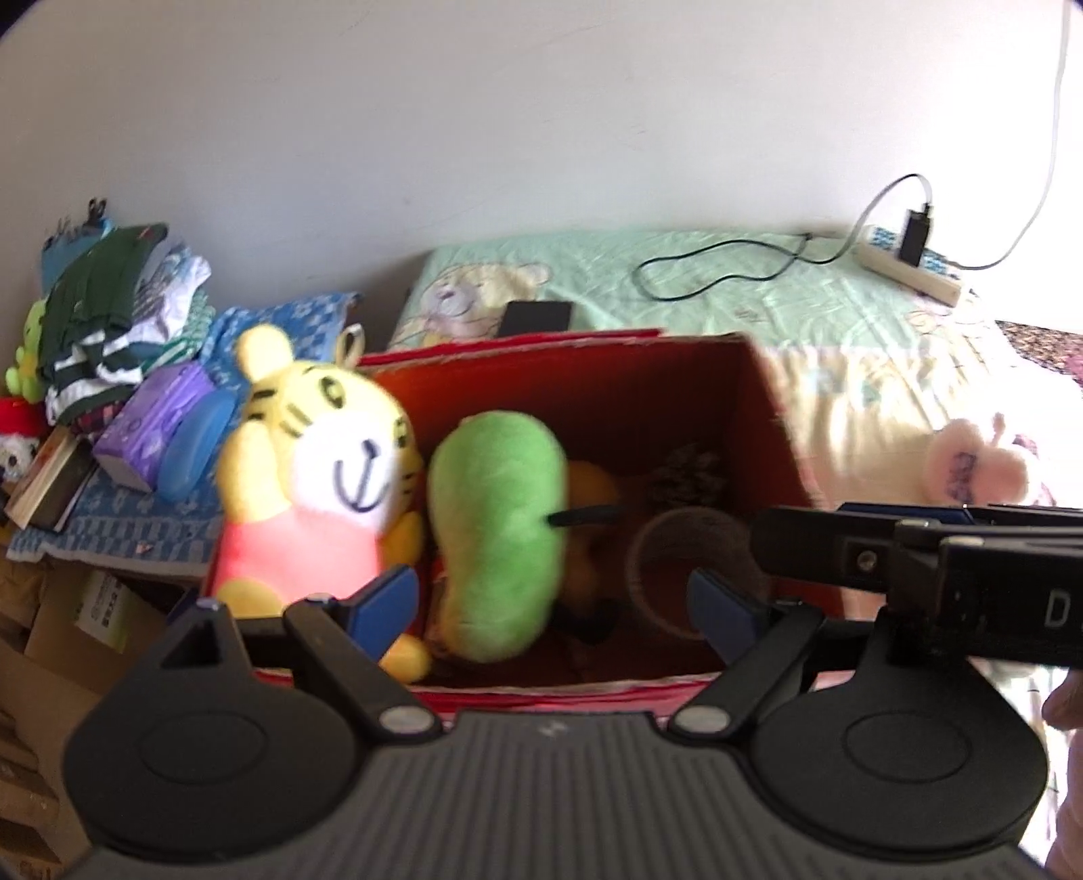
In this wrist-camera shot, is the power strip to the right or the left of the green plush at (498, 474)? right
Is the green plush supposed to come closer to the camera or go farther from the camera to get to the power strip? farther
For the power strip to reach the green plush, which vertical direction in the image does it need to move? down
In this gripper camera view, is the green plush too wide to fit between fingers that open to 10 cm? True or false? false
